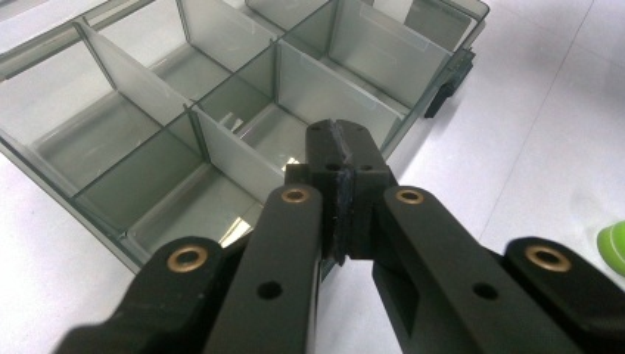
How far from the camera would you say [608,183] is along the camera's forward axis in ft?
0.573

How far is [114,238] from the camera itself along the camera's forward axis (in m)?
0.091

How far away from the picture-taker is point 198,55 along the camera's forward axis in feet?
0.594

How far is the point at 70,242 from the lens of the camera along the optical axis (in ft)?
0.419

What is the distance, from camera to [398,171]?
6.36 inches

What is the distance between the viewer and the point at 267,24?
0.656 ft

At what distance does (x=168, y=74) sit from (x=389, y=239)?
156 millimetres

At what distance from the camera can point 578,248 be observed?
0.504ft

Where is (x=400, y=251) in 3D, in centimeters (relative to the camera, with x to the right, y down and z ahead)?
(1.7, 1.5, 6.3)

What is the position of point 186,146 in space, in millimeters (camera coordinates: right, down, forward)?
(-50, -12, 128)

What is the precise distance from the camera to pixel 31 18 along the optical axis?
180 mm

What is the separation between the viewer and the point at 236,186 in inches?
5.74

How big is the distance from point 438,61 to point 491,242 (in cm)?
8.9

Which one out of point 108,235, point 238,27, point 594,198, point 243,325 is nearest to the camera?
point 243,325

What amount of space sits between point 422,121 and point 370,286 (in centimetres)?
9.6

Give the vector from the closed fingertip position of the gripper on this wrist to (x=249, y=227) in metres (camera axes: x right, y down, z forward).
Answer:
(-0.032, 0.027, 0.030)

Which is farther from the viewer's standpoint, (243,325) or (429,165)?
(429,165)

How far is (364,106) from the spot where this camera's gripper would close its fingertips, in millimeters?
37

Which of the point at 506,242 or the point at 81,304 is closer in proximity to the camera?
the point at 81,304

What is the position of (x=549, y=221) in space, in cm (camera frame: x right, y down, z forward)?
(11.8, 2.2, 15.9)

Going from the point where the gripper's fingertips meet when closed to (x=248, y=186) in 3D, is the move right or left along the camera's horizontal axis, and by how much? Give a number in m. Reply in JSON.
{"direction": "left", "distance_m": 0.033}

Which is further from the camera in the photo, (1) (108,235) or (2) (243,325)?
(1) (108,235)

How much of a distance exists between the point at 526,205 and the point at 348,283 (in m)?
0.103

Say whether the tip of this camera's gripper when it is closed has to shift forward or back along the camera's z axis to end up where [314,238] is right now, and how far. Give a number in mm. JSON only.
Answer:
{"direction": "back", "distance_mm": 49}

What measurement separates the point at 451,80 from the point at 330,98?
0.202ft

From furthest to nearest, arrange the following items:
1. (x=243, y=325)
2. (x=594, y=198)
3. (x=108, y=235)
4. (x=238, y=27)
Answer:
(x=594, y=198), (x=238, y=27), (x=108, y=235), (x=243, y=325)
